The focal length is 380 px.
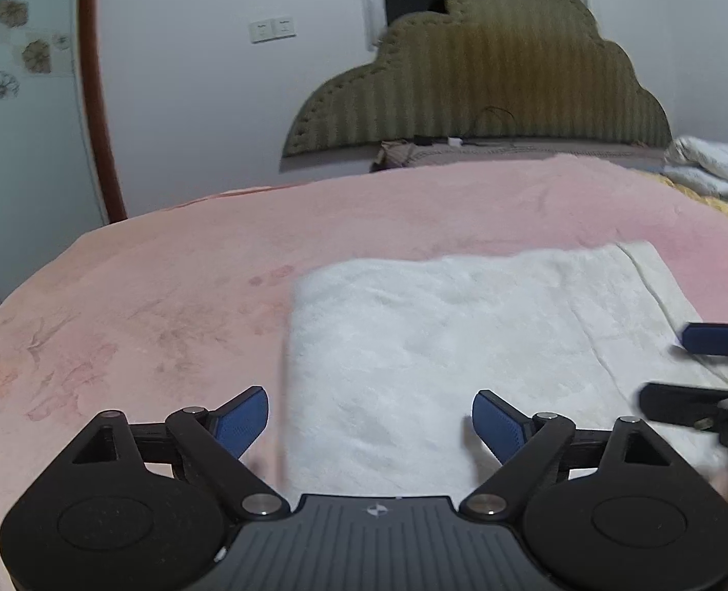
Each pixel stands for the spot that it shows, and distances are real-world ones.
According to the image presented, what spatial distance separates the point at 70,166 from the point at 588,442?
5.127ft

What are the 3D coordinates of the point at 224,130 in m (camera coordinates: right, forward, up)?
(-0.563, 1.384, 0.664)

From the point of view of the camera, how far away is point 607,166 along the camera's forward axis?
2.422 feet

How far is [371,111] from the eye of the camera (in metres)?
1.411

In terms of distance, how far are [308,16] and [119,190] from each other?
1066mm

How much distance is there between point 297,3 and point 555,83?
1199mm

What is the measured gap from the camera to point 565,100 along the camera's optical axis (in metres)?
1.488

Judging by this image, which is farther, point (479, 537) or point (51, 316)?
point (51, 316)

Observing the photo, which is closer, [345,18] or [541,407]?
[541,407]

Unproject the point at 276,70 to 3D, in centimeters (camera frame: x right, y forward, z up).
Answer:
(-35.3, 131.8, 89.4)

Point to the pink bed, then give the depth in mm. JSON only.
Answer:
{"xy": [175, 278], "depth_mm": 384}

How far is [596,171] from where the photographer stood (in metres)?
0.695

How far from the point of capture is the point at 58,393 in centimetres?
20.4

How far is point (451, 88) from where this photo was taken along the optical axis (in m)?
1.401

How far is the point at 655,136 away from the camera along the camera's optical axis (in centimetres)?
163.1

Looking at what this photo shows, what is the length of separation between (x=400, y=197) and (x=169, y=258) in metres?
0.340

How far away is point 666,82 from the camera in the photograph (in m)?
1.502
